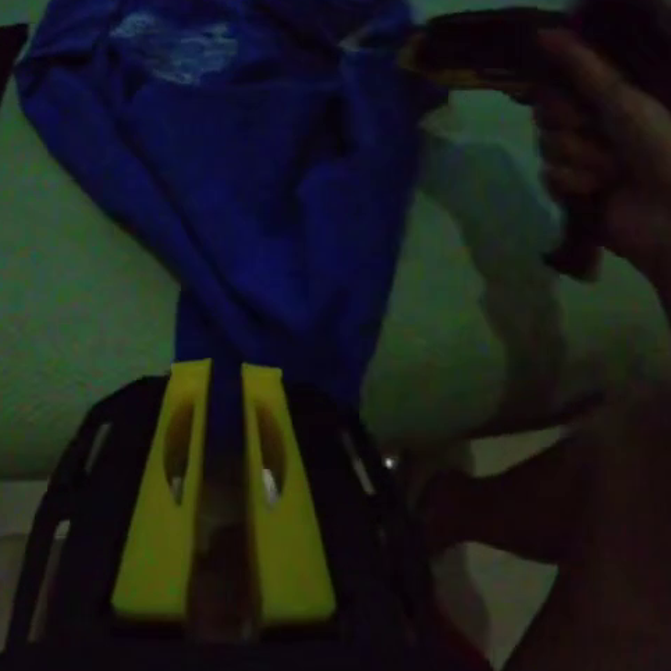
Point <2, 277> appears at a camera distance of 0.336m.
From the camera's viewpoint, the closer of point <67, 362> and point <465, 252> is point <67, 362>.
The direct distance between point <465, 252> and point <2, 277> works out to 0.531m.
The direct distance between point <32, 237> and point <436, 190> works out to 0.476m.
Between point <436, 190> and point <50, 226>, the one lying at greater depth is point <436, 190>.
The camera is separated from point <50, 259> by 0.354m.
